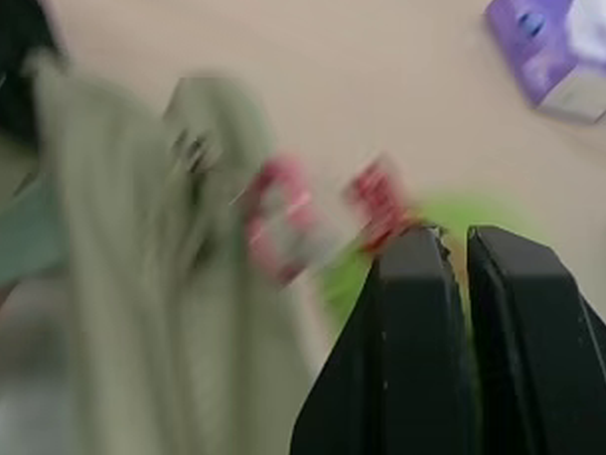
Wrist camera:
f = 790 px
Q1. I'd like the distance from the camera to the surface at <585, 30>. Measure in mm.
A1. Approximately 655 mm

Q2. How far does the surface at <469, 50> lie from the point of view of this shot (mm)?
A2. Approximately 670 mm

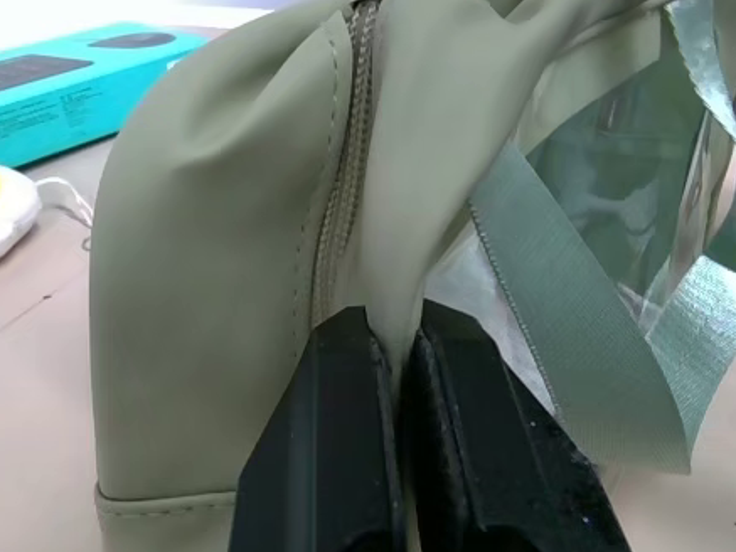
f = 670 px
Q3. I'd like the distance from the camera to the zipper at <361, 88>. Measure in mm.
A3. Approximately 100 mm

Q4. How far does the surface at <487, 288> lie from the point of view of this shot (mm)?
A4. Approximately 113 mm

